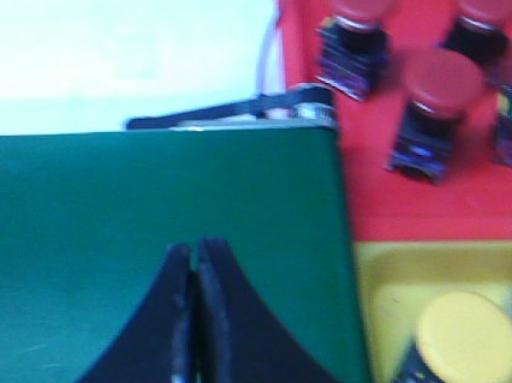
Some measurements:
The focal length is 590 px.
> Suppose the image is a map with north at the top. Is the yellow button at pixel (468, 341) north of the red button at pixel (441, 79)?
no
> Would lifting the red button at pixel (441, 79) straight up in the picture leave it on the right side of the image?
yes
